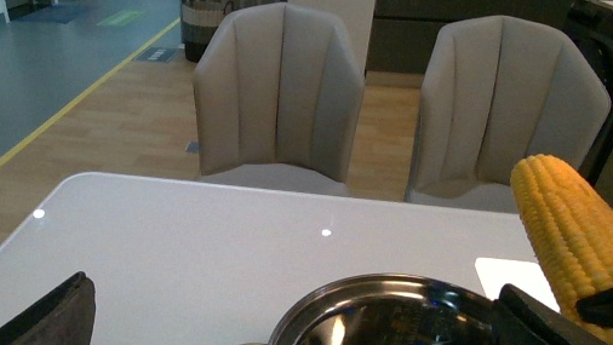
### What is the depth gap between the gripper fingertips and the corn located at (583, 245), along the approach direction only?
Roughly 12.3 centimeters

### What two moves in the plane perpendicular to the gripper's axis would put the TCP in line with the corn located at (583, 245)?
Right 16.4 centimeters, down 7.8 centimeters

